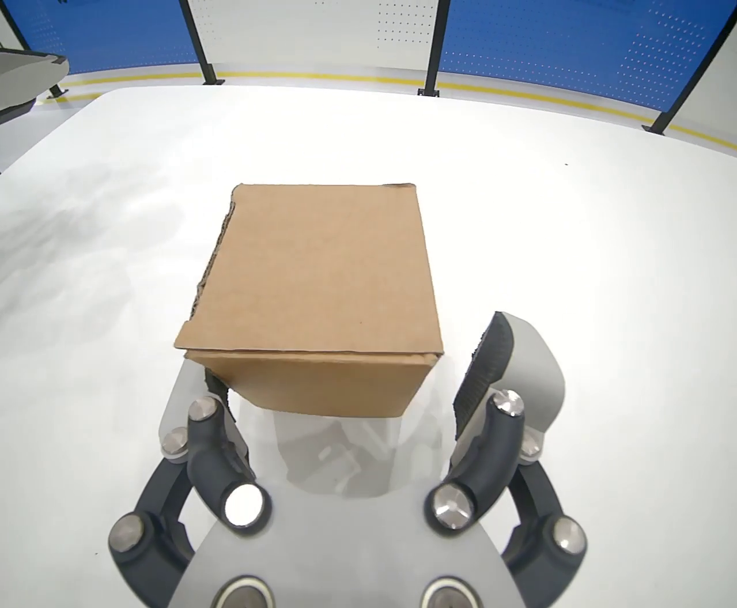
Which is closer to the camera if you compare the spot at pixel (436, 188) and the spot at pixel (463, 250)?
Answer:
It's the spot at pixel (463, 250).
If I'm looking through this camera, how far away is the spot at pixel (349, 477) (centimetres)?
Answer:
Looks like 14.3 cm.
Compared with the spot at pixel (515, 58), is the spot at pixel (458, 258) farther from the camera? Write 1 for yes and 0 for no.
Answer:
0
